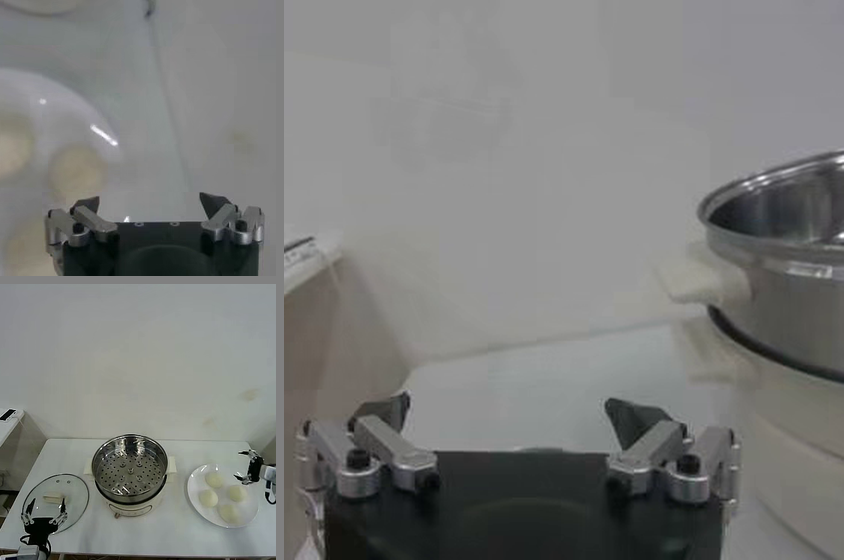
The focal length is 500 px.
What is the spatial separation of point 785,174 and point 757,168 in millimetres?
212

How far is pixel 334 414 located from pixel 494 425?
0.385m

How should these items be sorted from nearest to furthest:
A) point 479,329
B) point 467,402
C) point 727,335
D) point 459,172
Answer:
1. point 727,335
2. point 467,402
3. point 459,172
4. point 479,329

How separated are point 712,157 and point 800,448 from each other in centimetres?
41.8

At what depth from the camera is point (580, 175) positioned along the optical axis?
0.666m

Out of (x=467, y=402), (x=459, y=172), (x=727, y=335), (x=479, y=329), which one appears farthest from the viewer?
(x=479, y=329)

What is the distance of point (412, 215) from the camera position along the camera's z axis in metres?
0.685

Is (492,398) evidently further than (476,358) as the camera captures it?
No

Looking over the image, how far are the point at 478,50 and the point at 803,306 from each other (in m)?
0.512

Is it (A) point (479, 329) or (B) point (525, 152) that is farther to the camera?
(A) point (479, 329)

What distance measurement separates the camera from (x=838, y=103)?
2.074 feet

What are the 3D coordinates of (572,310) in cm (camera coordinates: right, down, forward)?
(0.9, 4.4, 71.9)

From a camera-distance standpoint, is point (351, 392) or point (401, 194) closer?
point (401, 194)

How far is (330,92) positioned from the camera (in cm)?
63.9

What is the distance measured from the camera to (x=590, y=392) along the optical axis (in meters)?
0.589

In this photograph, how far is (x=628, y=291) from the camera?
2.326 ft

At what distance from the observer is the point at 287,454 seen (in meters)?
0.821

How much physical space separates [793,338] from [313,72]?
65.0cm

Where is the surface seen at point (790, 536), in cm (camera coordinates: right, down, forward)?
(15.6, 18.0, 37.5)

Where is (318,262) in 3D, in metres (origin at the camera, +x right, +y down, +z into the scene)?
(-0.331, -0.024, 0.635)

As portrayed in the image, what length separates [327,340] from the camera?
2.447 ft

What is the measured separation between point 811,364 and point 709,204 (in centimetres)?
15.7

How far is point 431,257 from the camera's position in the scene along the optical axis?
70.2cm
